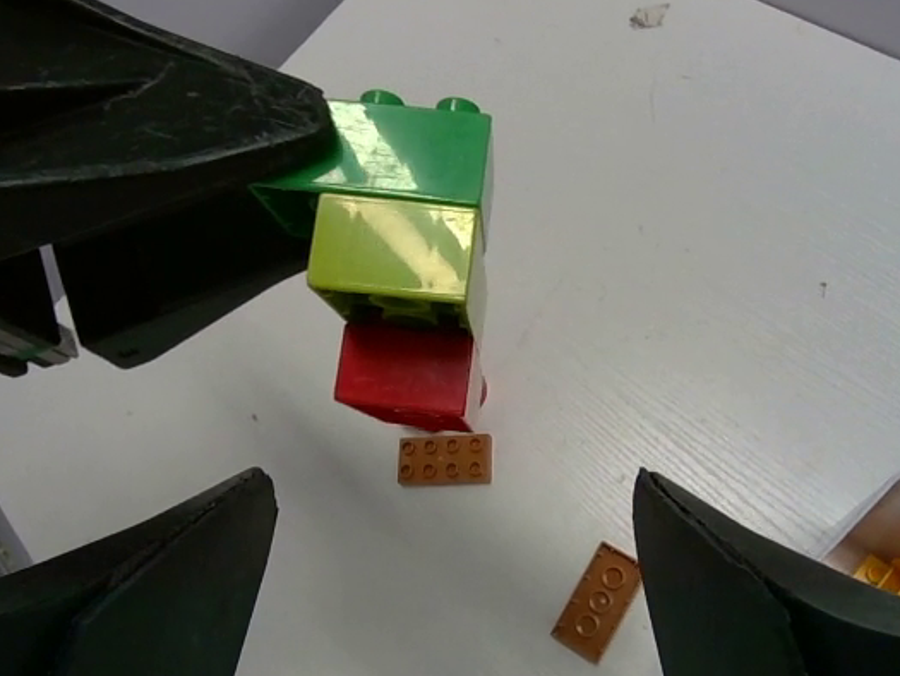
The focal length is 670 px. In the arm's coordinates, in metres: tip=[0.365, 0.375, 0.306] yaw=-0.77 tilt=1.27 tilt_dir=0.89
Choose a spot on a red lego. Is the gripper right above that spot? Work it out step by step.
Red lego: at (405, 376)
Where the gripper would land: (593, 605)
Error right in the image ≈ -0.011 m
Error up in the image ≈ 0.027 m
Image right, in the arm's axes = (cos(yaw), sin(yaw)) = (cos(-0.77), sin(-0.77)) = (0.718, -0.696)
Image up, in the arm's axes = (-sin(yaw), cos(yaw)) = (0.696, 0.718)
Move = error right × image right + error up × image up = -0.011 × (0.718, -0.696) + 0.027 × (0.696, 0.718) = (0.011, 0.027) m
Target = tip + move = (0.365, 0.375) + (0.011, 0.027) = (0.376, 0.402) m
Length of the move = √(0.011² + 0.027²) = 0.029 m
Lined up (within 0.02 m)? 0.029 ≥ 0.02, so no
